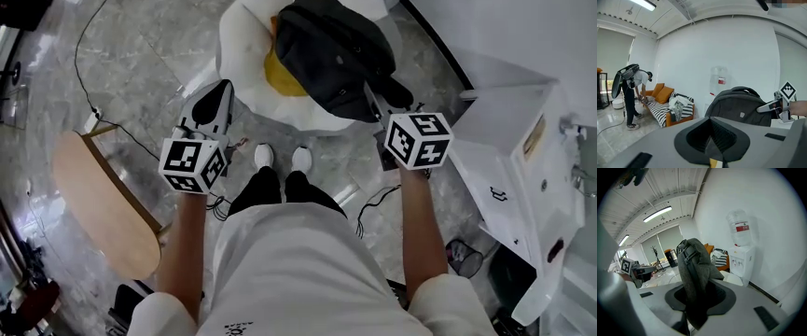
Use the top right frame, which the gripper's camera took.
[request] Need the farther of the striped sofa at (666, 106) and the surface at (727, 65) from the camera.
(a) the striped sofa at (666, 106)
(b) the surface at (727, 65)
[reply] (a)
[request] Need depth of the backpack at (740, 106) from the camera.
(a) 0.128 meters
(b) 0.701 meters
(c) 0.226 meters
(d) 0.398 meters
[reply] (c)
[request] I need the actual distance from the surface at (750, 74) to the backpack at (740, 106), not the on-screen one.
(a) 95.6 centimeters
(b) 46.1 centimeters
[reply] (a)
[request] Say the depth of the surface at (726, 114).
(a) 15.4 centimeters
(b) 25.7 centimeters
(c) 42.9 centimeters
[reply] (b)
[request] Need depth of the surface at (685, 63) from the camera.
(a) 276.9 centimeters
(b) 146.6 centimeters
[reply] (b)
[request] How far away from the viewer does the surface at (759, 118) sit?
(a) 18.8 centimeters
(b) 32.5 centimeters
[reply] (a)
